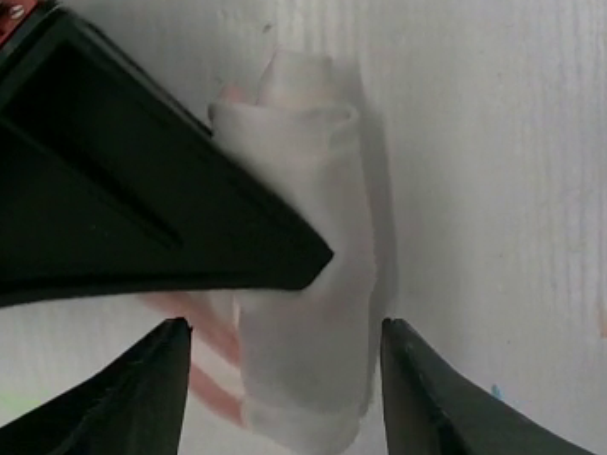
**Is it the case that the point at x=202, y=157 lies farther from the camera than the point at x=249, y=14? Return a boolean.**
false

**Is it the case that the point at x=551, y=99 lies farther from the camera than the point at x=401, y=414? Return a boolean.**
true

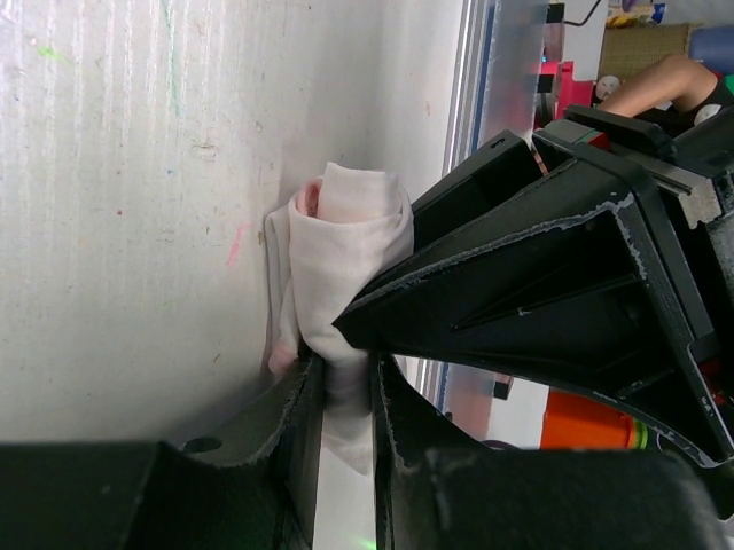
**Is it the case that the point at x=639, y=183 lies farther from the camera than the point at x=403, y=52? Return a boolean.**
false

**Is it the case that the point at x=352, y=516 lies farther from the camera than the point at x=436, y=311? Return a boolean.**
true

